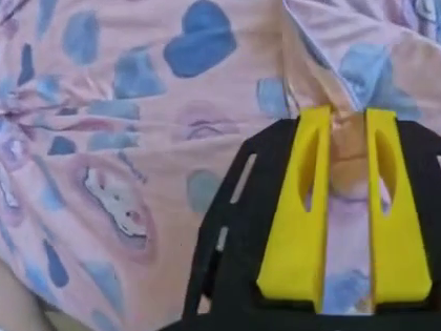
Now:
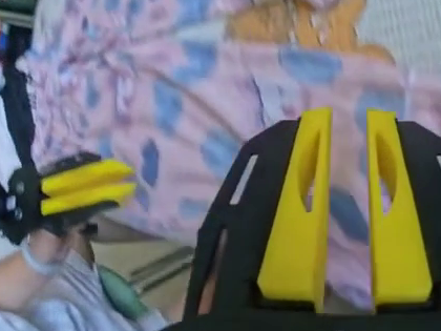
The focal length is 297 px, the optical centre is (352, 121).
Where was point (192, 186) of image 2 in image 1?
out of view
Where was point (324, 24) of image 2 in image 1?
out of view
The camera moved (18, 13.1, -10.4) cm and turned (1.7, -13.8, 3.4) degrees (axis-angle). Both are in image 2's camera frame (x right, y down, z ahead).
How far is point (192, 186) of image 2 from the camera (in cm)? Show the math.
Match in image 1: out of view, so can't triangulate
Depth by eye ≈ 27.1 cm
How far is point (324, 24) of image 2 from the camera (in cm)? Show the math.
Match in image 1: out of view, so can't triangulate
Depth by eye ≈ 22.5 cm
